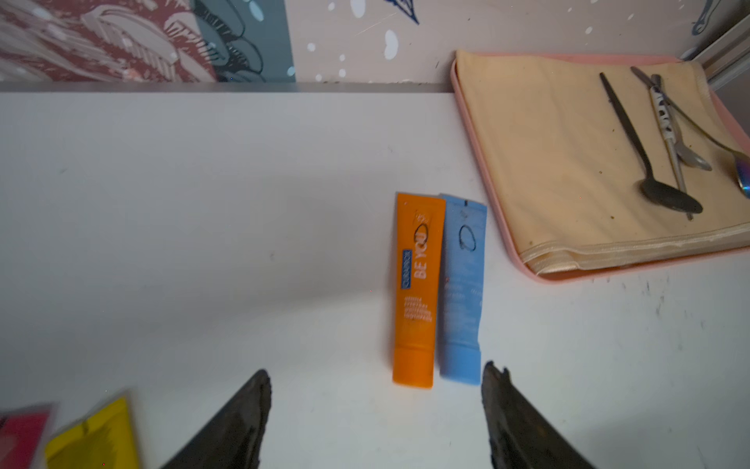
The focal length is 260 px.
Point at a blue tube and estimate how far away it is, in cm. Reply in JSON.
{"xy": [461, 284], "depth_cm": 20.8}
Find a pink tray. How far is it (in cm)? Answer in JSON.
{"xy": [569, 276], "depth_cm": 23.7}
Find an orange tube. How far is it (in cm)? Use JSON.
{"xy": [418, 284], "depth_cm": 20.1}
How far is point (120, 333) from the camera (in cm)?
18.5
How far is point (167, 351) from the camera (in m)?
0.185
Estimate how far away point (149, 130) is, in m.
0.247
